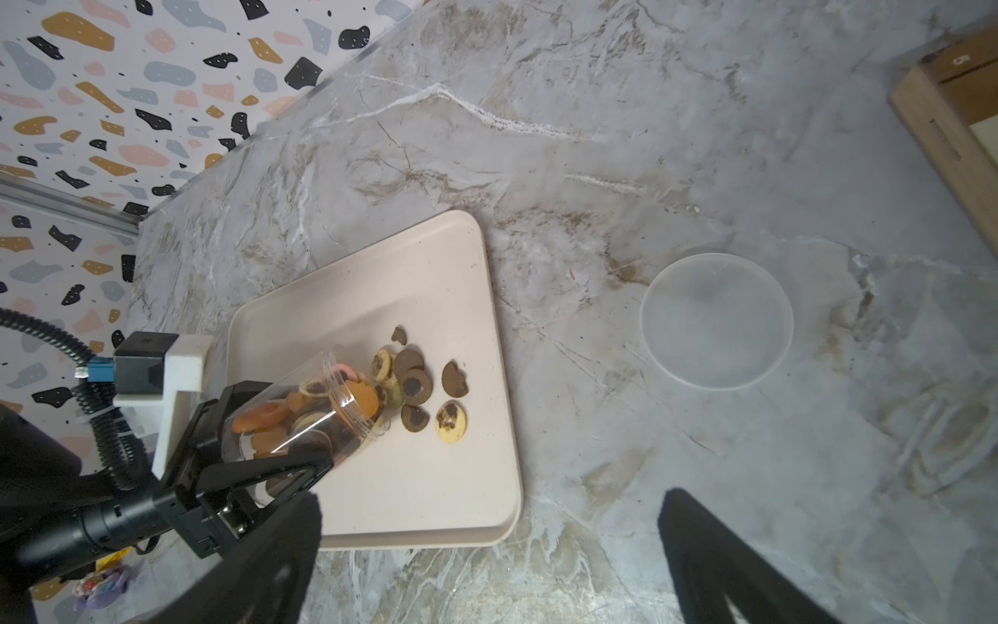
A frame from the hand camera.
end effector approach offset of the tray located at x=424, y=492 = 0.14 m
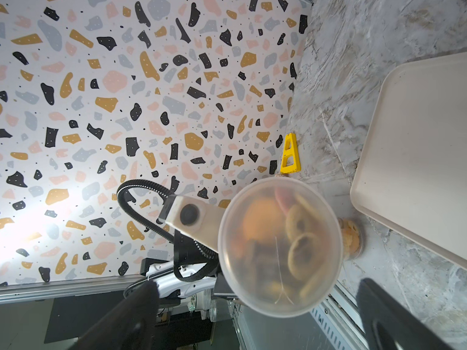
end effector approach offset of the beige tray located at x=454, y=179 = 0.20 m
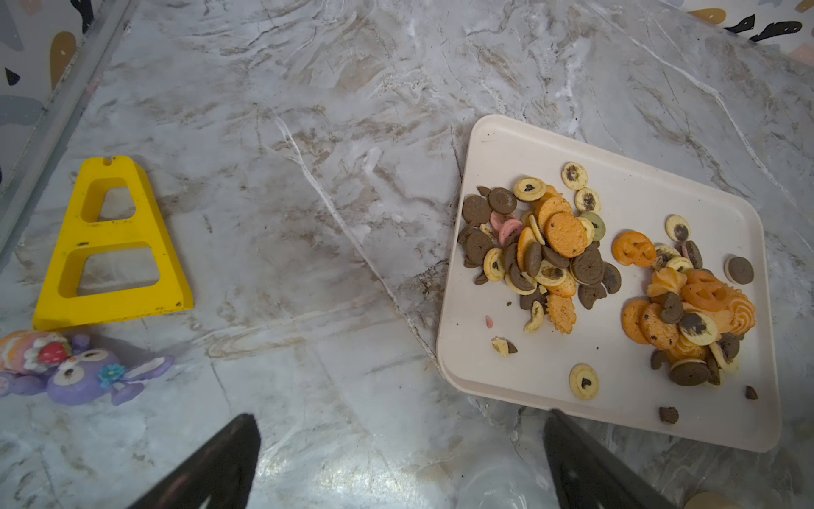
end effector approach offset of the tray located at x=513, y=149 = 0.27 m
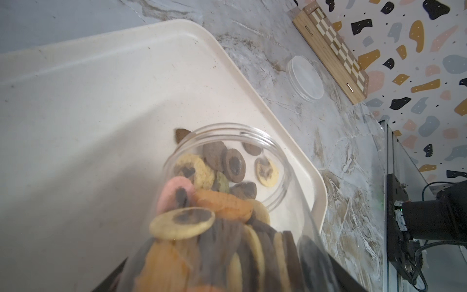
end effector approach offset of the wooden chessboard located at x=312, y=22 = 0.37 m
